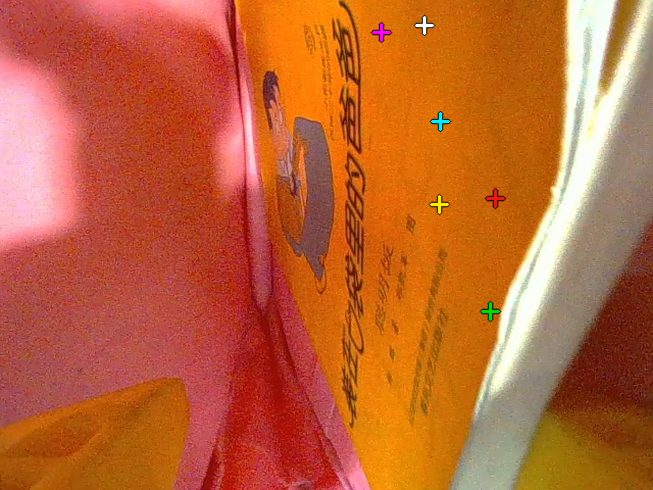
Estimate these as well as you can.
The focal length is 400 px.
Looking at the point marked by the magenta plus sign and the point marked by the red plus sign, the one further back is the point marked by the magenta plus sign.
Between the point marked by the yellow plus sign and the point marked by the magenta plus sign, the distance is 4.1 centimetres.
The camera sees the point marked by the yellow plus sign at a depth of 7.4 centimetres.
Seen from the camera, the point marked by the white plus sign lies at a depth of 7.0 centimetres.
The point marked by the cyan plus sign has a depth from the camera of 7.0 centimetres.
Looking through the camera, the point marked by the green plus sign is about 6.6 centimetres away.
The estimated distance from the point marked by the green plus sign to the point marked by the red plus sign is 1.9 centimetres.
